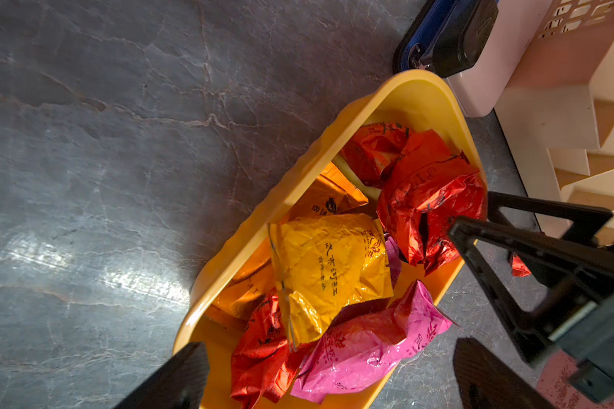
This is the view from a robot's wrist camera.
wrist camera: gripper needs up or down to point at the shallow mustard-yellow plastic storage box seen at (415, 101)?
(a) up (b) down
(a)

From the wrist camera view, how far is the orange-yellow packet seen at (330, 259) from the fingertips?
(a) 2.0 inches (b) 3.0 inches
(a)

Could you work out how far sideways the hand needs to shift to line up with the shallow mustard-yellow plastic storage box?
(a) 2.5 inches left (b) 2.5 inches right
(b)

Determine the axial distance between the fingertips and the shallow mustard-yellow plastic storage box.
(a) 5.6 inches (b) 2.6 inches
(a)

how far ahead along the gripper direction is the pink packet seen at (358, 350)
(a) 1.9 inches (b) 13.5 inches (c) 3.7 inches (d) 7.1 inches
(a)

With respect to the gripper, is the pink packet seen at (358, 350) located on the left or on the right?
(a) right (b) left
(a)

